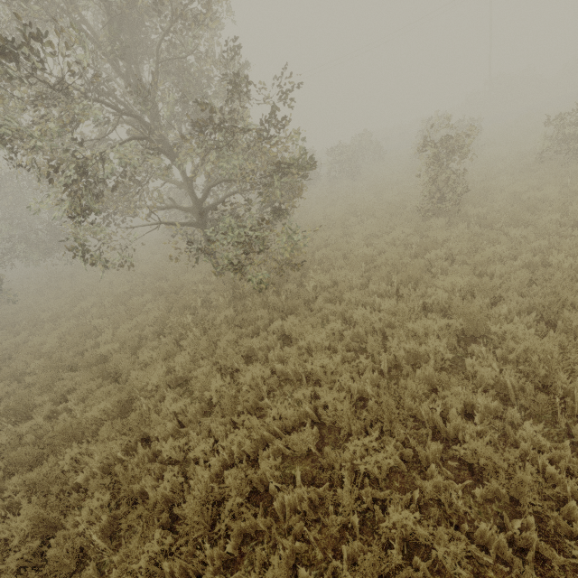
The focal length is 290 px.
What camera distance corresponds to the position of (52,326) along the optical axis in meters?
11.9

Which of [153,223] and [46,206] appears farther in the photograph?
[153,223]

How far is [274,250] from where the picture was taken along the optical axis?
7.74m

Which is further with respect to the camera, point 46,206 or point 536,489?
point 46,206

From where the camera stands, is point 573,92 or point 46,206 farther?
point 573,92

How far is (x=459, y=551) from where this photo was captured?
2.82 m

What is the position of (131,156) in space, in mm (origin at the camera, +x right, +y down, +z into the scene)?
(-3481, -2922, 6383)

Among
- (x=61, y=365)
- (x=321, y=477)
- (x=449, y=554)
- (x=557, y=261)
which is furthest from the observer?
(x=61, y=365)

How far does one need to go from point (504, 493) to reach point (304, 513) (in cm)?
236

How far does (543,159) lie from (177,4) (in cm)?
1437

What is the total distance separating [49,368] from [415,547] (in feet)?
32.2

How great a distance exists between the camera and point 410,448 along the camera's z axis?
4.11 metres

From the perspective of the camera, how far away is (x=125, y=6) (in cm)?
777

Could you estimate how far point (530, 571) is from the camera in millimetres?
2549

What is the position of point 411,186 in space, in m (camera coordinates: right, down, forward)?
(6.14, -5.14, 14.50)

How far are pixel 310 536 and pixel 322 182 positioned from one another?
21.9 meters

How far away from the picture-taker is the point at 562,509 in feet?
9.87

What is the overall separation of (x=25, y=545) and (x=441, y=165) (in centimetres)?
1251

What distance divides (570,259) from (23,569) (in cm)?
1078

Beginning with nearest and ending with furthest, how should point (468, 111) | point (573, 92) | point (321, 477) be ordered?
point (321, 477) → point (573, 92) → point (468, 111)

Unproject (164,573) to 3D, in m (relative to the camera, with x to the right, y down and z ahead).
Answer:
(-1.55, 3.56, 3.61)

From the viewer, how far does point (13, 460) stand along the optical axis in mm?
5551

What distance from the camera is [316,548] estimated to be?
10.7 feet
